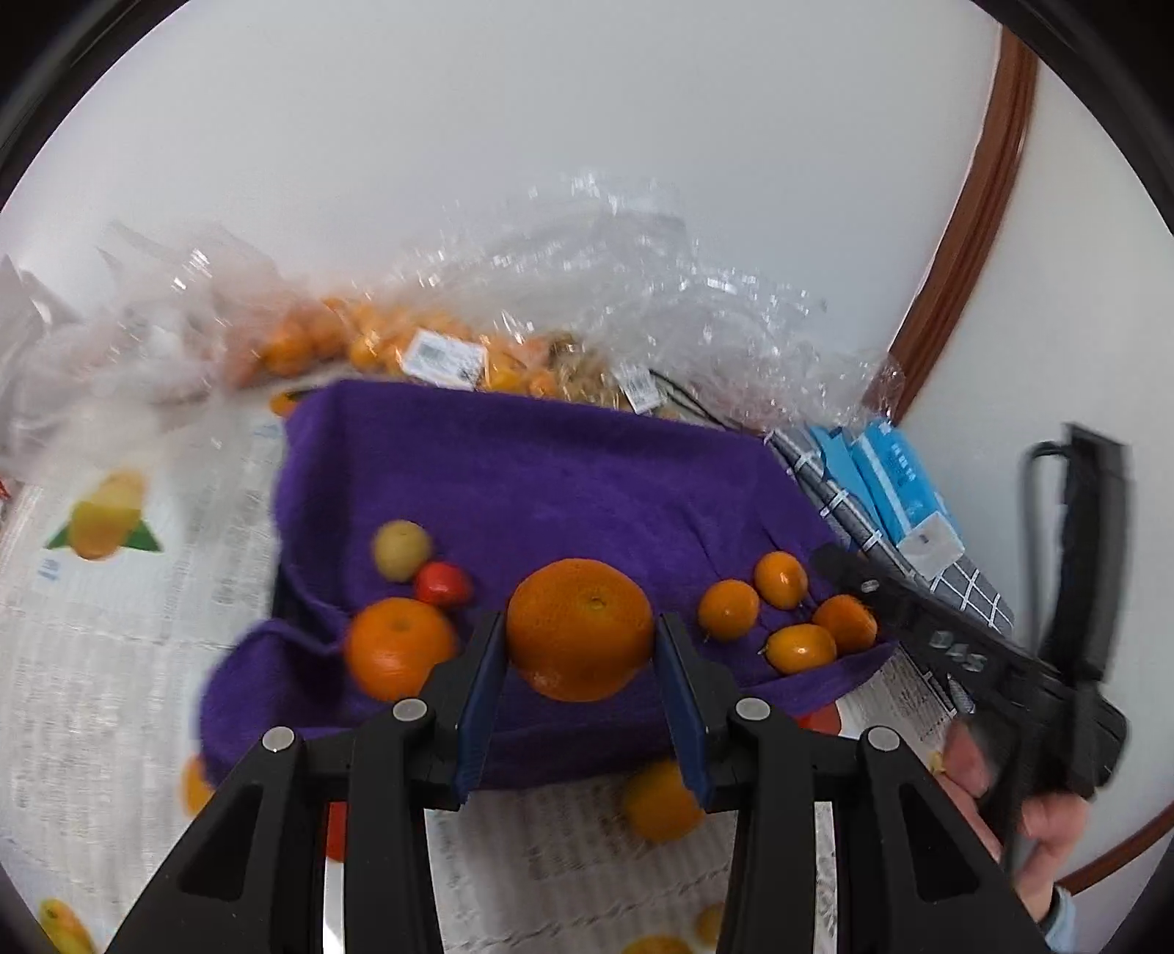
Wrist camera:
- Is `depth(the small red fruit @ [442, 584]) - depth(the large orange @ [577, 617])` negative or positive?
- positive
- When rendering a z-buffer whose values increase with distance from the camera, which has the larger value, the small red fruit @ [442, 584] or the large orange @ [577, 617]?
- the small red fruit
